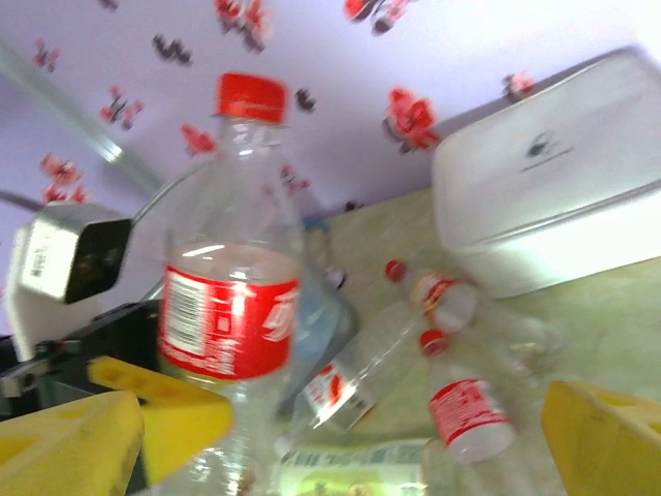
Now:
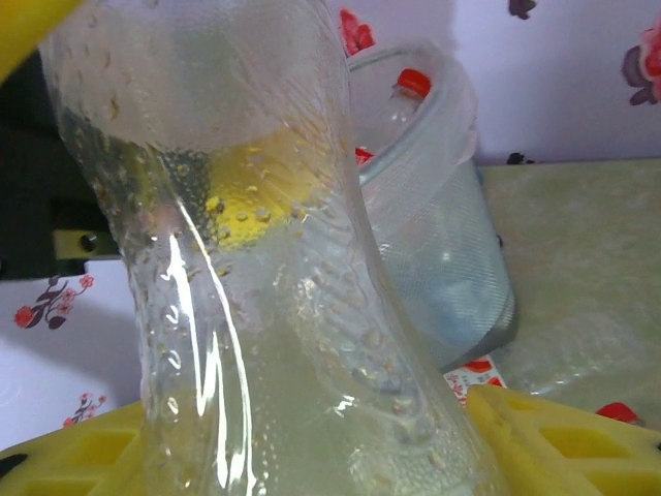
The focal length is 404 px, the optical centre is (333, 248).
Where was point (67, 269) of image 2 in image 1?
moved
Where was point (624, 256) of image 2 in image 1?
[419, 261]
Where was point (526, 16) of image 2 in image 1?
[312, 109]
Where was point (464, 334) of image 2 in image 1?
[310, 350]
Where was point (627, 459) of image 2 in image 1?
on the gripper
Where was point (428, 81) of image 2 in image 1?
hidden
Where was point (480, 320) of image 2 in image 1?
[321, 337]
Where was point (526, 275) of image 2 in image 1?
[363, 294]
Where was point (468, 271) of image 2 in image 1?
hidden
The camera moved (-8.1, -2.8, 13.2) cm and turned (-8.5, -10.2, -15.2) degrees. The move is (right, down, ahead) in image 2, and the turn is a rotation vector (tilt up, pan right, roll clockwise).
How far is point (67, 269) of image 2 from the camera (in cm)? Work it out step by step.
Same point in image 1: it moved, so can't triangulate
Depth by eye ≈ 12.1 cm
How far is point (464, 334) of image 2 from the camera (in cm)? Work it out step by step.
Same point in image 1: (310, 350)
Lens distortion: small
Corrected for the turn = (310, 350) rotated by (8.5, 10.2, 15.2) degrees = (364, 289)
Shift in x = 364 - 464 = -100 px
Pixels from centre = 364 - 333 = 31 px
Depth = (focal length * move right - pixels from centre * move ahead) / shift = (404 * (-8.1) - 31 * 13.2) / (-100) = (-3272.4 - 409.2) / (-100) = -3681.6 / (-100) = 36.8 cm
